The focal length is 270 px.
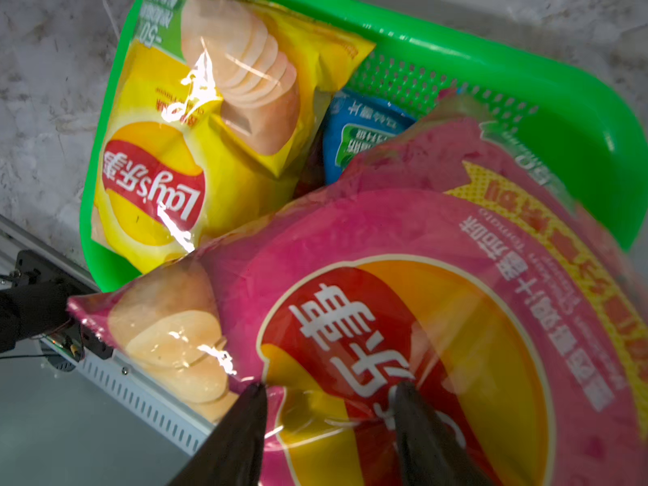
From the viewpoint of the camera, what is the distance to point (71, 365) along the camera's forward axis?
40.9 cm

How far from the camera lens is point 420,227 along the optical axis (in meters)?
0.098

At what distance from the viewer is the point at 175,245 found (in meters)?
0.178

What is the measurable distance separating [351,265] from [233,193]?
107 mm

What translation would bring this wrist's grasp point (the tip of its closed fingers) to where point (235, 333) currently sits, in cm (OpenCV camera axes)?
(-3.4, -2.0, 0.2)

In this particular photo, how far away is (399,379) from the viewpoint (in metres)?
0.088

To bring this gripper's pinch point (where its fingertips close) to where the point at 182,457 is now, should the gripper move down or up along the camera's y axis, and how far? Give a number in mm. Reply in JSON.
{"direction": "down", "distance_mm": 213}

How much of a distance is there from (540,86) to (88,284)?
53.2cm

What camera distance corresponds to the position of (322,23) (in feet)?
0.515

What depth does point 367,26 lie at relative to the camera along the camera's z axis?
0.174 m

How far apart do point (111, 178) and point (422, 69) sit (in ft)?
0.713

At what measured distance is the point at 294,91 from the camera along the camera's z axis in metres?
0.154

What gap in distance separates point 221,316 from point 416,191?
0.085 m

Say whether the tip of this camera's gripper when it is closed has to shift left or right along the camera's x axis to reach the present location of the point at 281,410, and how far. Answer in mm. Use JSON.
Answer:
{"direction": "left", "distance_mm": 17}

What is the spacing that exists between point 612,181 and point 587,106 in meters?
0.041

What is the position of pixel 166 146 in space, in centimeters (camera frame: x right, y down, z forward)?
(-9.6, -5.5, 16.9)

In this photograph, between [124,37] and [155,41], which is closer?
[155,41]

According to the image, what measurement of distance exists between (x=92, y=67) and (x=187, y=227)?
0.354 meters

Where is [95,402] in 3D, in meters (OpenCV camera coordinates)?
(-0.328, 0.215, 0.401)

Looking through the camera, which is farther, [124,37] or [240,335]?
[124,37]

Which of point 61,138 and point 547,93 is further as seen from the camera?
point 61,138

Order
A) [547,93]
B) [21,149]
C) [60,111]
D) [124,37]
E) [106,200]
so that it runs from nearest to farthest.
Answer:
[547,93]
[106,200]
[124,37]
[60,111]
[21,149]

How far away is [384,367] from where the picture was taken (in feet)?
0.293

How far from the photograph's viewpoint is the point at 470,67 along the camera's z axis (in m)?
0.163

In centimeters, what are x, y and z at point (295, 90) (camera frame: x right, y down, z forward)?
(-1.6, -8.0, 15.4)

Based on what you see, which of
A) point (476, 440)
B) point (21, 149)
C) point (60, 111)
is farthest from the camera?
point (21, 149)

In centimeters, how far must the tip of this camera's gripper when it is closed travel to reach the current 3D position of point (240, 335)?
3.8
